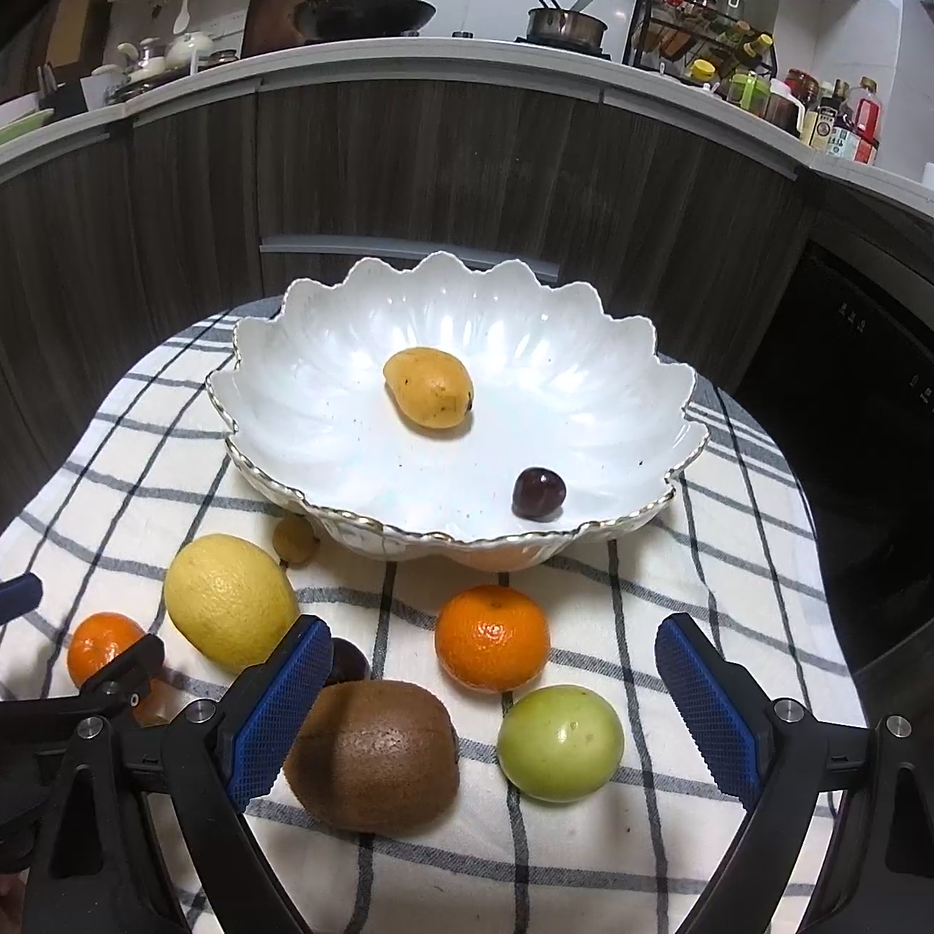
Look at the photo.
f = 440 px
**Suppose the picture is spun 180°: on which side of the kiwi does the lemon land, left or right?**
right

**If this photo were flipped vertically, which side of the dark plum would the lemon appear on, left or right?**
left

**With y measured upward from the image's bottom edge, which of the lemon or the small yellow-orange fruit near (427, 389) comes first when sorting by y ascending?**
the lemon

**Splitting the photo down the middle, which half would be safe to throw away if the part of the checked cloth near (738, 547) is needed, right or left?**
left

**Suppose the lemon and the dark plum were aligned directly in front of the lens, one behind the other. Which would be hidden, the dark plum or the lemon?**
the dark plum

